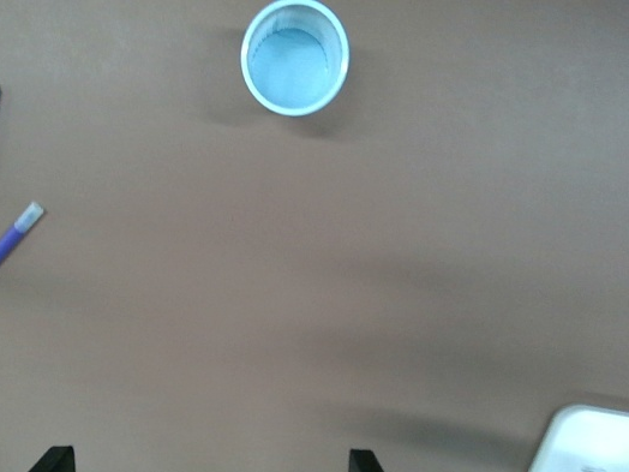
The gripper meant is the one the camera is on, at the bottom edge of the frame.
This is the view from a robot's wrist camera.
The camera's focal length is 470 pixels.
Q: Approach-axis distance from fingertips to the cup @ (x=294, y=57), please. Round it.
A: ~0.34 metres
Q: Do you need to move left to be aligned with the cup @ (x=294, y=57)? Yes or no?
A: No
